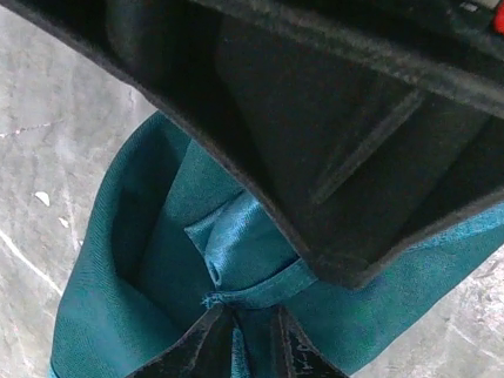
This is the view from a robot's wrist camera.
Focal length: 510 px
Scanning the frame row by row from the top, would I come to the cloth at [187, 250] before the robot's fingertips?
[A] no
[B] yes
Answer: [B]
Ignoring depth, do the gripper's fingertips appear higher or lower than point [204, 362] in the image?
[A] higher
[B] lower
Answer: [A]
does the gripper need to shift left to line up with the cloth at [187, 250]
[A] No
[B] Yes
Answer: [B]
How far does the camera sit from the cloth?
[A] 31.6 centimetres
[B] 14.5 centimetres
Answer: [B]
